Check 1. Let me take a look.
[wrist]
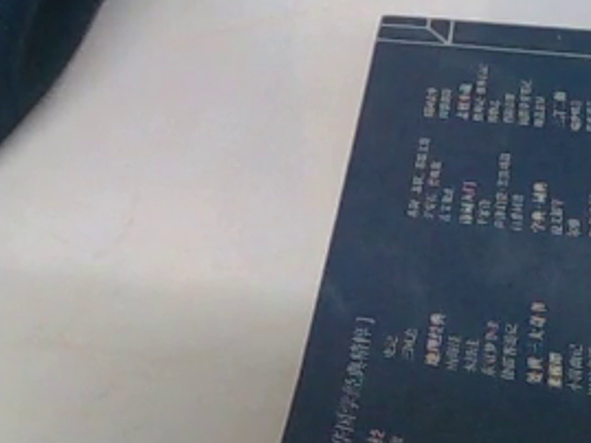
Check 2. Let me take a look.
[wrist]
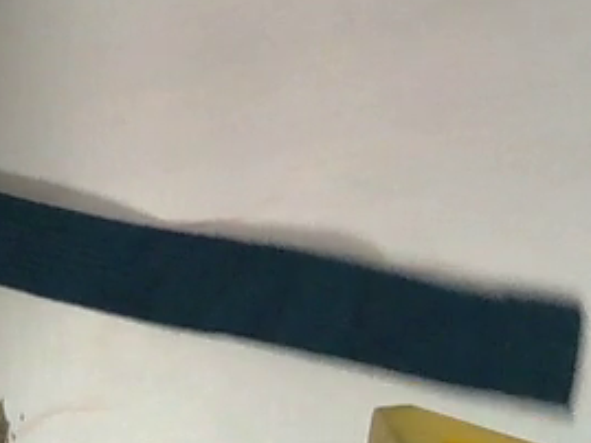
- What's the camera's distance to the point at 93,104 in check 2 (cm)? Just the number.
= 22.1
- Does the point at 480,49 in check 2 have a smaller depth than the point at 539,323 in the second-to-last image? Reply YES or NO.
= NO
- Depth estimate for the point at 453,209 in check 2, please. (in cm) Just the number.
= 21.1
